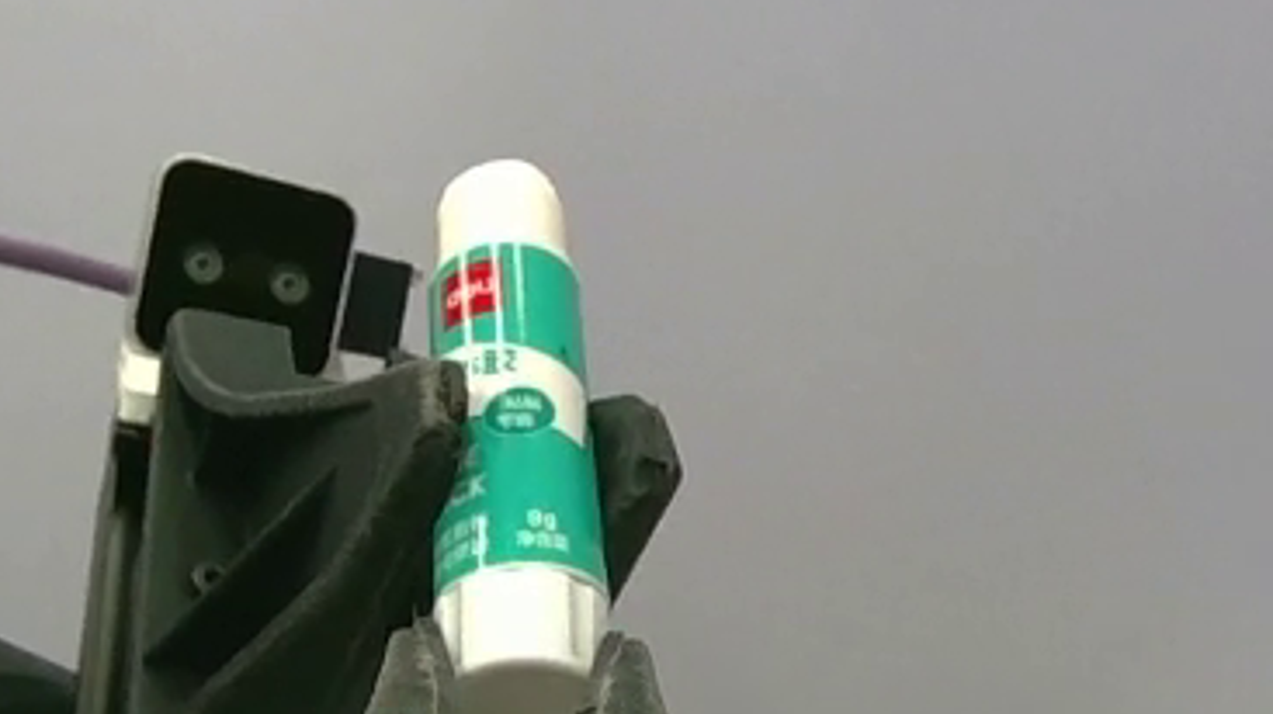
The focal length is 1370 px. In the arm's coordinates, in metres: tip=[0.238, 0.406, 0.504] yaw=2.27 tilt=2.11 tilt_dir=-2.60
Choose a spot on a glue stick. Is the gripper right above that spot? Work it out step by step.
Glue stick: at (518, 570)
Going straight down, the gripper lands at: (550, 673)
Error right in the image ~ 0.000 m
Error up in the image ~ -0.001 m
Image right, in the arm's axes = (cos(yaw), sin(yaw)) = (cos(2.27), sin(2.27)) = (-0.644, 0.765)
Image up, in the arm's axes = (-sin(yaw), cos(yaw)) = (-0.765, -0.644)
Move = error right * image right + error up * image up = 0.000 * (-0.644, 0.765) + (-0.001) * (-0.765, -0.644) = (0.001, 0.001) m
Target = tip + move = (0.238, 0.406) + (0.001, 0.001) = (0.239, 0.407) m
Length of the move = sqrt(0.001**2 + 0.001**2) = 0.001 m
Lined up (within 0.02 m)? 0.001 < 0.02, so yes
